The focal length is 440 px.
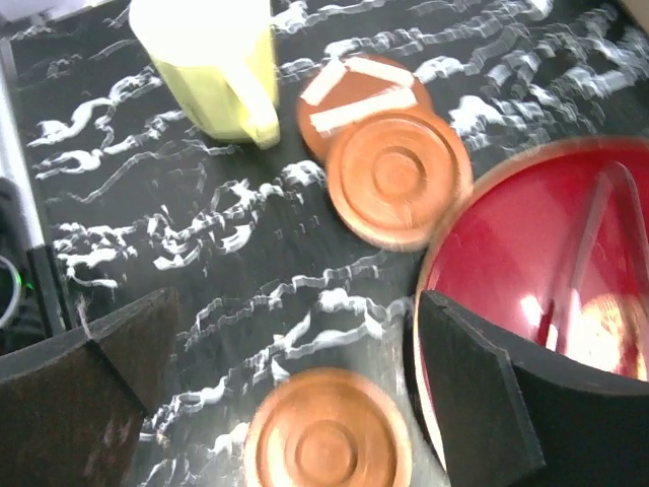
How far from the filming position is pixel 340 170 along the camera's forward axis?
33.0 cm

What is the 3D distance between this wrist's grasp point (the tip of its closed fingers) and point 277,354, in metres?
0.178

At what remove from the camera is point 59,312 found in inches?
12.95

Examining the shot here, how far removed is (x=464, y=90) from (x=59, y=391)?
375 millimetres

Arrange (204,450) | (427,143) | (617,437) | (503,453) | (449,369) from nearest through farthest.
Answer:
1. (617,437)
2. (503,453)
3. (449,369)
4. (204,450)
5. (427,143)

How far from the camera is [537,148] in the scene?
1.168 feet

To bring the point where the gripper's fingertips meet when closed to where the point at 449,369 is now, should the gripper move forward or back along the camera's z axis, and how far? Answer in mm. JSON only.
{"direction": "back", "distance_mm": 35}

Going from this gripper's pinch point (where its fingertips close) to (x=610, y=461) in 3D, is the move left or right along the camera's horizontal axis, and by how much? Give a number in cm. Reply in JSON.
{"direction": "right", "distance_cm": 4.8}

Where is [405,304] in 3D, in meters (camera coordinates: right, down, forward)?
(0.059, 0.045, 0.322)

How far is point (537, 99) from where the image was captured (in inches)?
14.54

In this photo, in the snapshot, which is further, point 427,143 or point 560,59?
point 560,59

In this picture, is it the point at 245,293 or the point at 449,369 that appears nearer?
the point at 449,369

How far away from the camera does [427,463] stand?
0.289 metres

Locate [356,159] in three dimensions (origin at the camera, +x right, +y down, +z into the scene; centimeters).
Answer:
(2.4, -6.3, 33.1)

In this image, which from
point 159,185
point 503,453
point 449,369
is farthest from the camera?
point 159,185

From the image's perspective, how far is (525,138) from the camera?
35.9 cm

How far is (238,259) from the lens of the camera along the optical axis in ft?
1.107

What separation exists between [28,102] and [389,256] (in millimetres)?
350

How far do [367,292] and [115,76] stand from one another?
299 millimetres

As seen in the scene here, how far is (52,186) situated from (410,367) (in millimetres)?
324

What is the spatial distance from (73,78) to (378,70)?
277 mm

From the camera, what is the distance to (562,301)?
31.6 cm

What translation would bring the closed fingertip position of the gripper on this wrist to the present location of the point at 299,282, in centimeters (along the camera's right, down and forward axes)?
(-0.9, 1.0, 18.1)

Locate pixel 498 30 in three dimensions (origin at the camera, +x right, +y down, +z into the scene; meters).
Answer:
(0.155, -0.189, 0.392)

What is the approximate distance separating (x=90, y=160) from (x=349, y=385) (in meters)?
0.282

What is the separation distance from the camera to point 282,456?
287 mm

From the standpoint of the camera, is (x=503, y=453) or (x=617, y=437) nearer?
(x=617, y=437)
